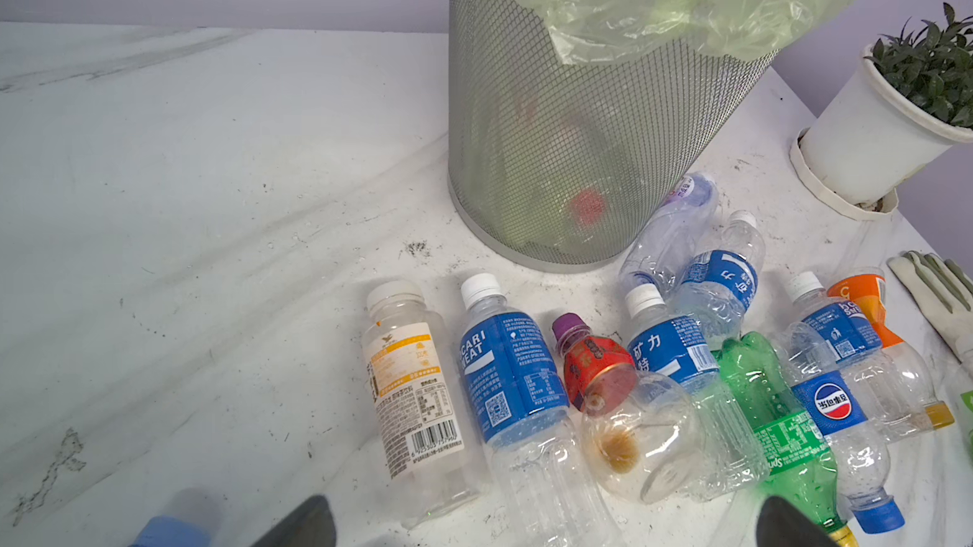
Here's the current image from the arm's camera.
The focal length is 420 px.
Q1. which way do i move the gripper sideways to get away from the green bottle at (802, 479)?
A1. Left.

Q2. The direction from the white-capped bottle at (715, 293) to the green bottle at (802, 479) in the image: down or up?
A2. Down.

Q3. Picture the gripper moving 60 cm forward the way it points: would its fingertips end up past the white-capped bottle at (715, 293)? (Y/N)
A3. Y.

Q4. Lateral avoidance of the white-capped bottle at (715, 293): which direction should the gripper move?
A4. Left.

